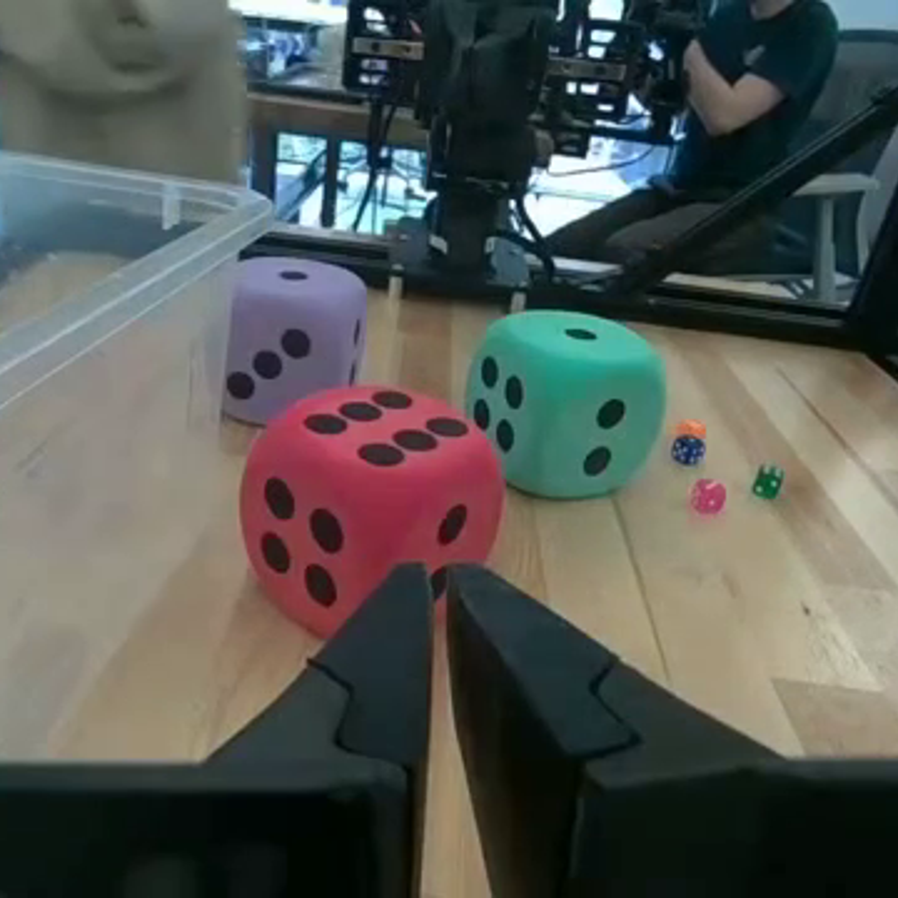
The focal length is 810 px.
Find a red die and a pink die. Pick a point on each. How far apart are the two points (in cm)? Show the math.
Red die: pixel (375, 485), depth ≈ 28.5 cm
Pink die: pixel (707, 497), depth ≈ 44.1 cm
Gap across the image ≈ 18.3 cm
Depth gap = 44.1 - 28.5 = 15.6 cm
Total distance = sqrt(gap across the image^2 + depth gap^2) = sqrt(18.3^2 + 15.6^2) = 24.0 cm
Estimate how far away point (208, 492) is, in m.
0.381
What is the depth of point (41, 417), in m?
0.213
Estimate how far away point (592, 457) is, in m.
0.422
